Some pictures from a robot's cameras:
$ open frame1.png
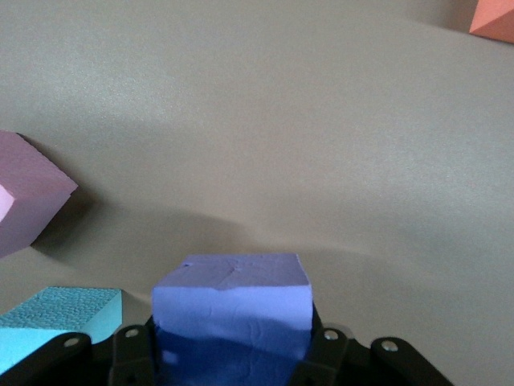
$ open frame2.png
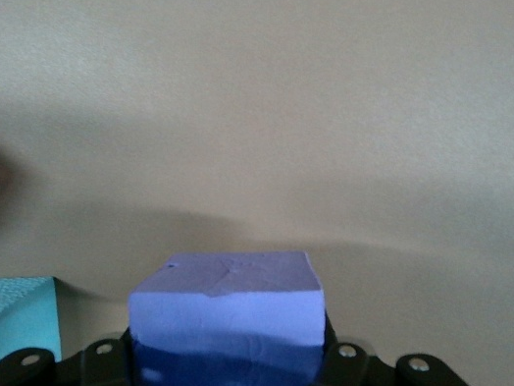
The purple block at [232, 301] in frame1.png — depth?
Roughly 11.2 cm.
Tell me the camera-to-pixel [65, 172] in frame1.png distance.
23.0 cm, roughly.
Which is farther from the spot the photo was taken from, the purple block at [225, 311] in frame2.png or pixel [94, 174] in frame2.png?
Pixel [94, 174] in frame2.png, by depth.
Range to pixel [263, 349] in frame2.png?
About 11.4 cm.
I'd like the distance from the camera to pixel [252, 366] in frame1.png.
It's 11.4 cm away.
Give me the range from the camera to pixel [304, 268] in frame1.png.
23.9 cm, roughly.
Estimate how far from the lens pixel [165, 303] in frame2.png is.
About 11.5 cm from the camera.
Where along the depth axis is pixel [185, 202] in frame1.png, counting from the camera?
Pixel [185, 202] in frame1.png sits about 23.3 cm away.
